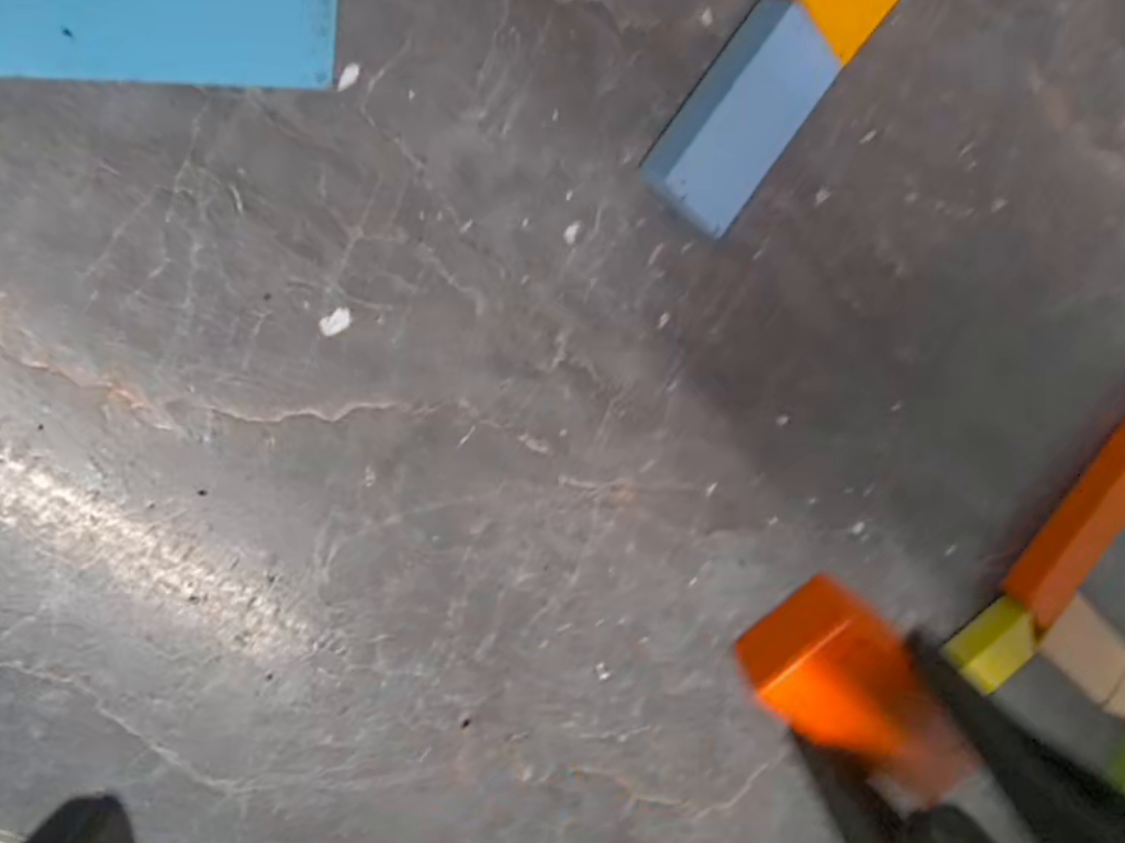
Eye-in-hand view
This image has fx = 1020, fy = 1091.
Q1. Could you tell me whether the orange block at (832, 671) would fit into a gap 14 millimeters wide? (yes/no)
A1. No.

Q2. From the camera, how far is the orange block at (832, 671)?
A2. Approx. 228 millimeters.

